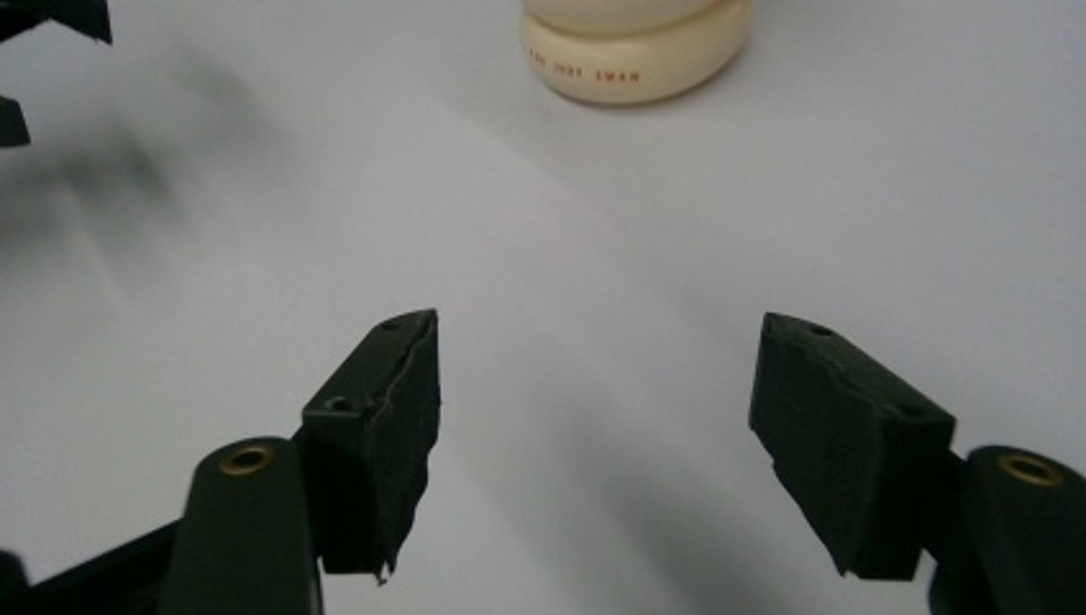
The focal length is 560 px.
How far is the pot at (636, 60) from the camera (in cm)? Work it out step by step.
Physical size ≈ 9.0 cm
Edges: (526, 53), (738, 53)
Size in pixels = 738 - 526 = 212 px
Depth = focal length * physical size / size in pixels = 560 * 9.0 / 212 = 23.8 cm
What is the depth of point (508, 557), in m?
0.15
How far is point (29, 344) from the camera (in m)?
0.24
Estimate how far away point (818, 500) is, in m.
0.08
